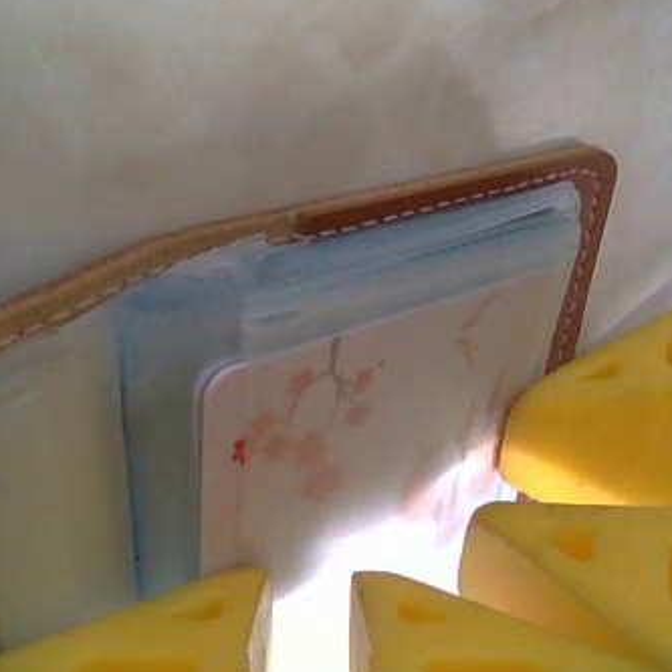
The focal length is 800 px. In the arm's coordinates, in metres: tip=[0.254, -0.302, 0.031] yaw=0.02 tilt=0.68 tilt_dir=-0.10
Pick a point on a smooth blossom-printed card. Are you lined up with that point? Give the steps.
Smooth blossom-printed card: pixel (356, 412)
Where the gripper would land if lowered straight down: (285, 582)
Offset right in the image ≈ 0.010 m
Offset up in the image ≈ 0.021 m
Image right, in the arm's axes = (cos(yaw), sin(yaw)) = (cos(0.02), sin(0.02)) = (1.000, 0.020)
Image up, in the arm's axes = (-sin(yaw), cos(yaw)) = (-0.020, 1.000)
Move = offset right × image right + offset up × image up = 0.010 × (1.000, 0.020) + 0.021 × (-0.020, 1.000) = (0.010, 0.021) m
New position = tip + move = (0.254, -0.302) + (0.010, 0.021) = (0.264, -0.281) m
Distance to move = √(0.010² + 0.021²) = 0.023 m
Lined up (within 0.02 m)? 0.023 ≥ 0.02, so no
